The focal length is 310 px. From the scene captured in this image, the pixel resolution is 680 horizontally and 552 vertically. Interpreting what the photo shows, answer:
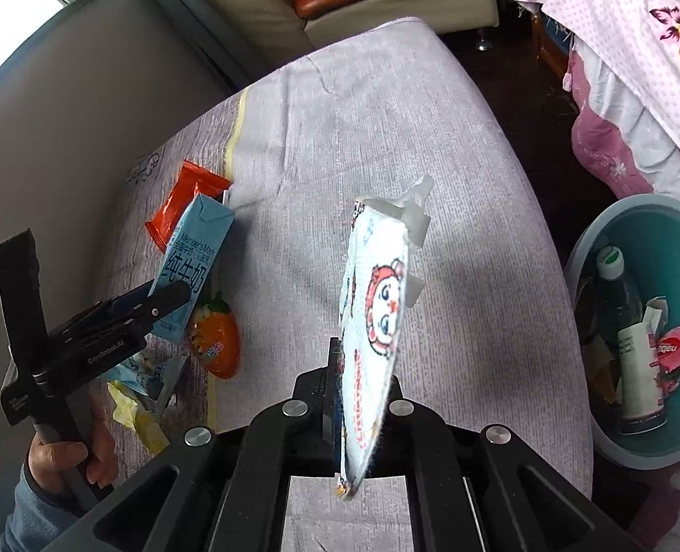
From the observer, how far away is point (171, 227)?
27.1cm

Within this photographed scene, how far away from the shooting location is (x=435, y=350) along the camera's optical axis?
0.549 feet

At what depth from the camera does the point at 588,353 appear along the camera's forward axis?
0.272 meters

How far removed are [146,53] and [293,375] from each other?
98.3 centimetres

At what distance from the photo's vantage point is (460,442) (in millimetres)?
73

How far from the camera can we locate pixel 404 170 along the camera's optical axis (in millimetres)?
214

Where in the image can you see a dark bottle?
[624,318]

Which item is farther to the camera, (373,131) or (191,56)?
(191,56)

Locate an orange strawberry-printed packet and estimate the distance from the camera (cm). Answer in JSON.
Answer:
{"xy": [217, 344], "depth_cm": 22.0}

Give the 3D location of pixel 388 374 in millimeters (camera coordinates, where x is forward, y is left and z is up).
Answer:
(59, -10, -20)

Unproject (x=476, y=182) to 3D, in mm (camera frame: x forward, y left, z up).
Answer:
(186, -91, 62)

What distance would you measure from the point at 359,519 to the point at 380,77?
36.8cm

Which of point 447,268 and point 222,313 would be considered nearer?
point 447,268

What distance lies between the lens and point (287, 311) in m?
0.216

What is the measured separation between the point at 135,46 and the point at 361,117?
2.797 ft

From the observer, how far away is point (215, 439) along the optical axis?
0.219 ft

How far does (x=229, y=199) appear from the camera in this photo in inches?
11.25

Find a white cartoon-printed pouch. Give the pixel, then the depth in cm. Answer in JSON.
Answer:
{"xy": [376, 308], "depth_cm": 6.7}

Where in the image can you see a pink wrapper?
[674,344]

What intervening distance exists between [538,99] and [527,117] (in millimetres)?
96

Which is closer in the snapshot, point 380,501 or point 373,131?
point 380,501

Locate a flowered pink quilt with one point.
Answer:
(679,61)
